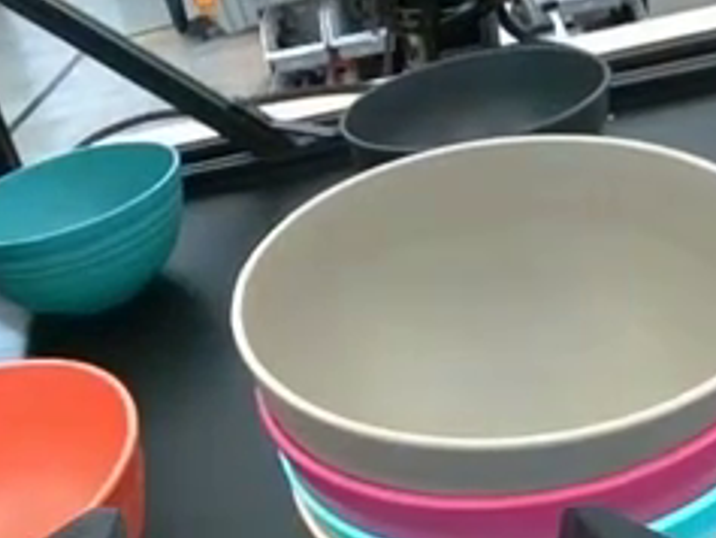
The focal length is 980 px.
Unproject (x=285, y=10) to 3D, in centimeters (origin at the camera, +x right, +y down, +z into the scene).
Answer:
(-15.4, -52.1, 205.5)

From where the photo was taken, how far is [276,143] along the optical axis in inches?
27.35

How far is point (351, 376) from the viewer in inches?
12.92

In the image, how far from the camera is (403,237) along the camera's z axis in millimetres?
336

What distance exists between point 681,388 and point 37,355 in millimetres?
370

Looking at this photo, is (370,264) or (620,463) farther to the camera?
(370,264)

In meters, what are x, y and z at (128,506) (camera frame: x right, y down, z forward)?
(-0.081, 0.083, 0.331)

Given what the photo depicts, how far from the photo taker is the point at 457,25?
2.254ft

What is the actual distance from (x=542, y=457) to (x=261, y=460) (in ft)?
0.76

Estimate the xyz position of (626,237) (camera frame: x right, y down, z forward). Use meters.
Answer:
(0.083, -0.009, 0.320)

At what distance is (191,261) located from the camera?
0.61 meters

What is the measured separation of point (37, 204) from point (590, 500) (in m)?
0.48

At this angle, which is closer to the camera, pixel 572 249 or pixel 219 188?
pixel 572 249

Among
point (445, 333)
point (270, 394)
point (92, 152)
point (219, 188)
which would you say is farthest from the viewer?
point (219, 188)

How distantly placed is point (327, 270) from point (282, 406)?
88mm

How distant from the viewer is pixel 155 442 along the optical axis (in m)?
0.45

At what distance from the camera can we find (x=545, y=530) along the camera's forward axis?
0.22 metres

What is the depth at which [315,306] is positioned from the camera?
12.51 inches

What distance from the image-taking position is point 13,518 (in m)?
0.39

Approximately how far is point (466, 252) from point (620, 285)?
5.1 centimetres

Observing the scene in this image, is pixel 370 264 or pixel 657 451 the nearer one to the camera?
pixel 657 451

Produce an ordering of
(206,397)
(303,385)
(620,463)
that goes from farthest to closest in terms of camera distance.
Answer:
(206,397), (303,385), (620,463)

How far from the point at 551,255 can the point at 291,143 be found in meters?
0.38
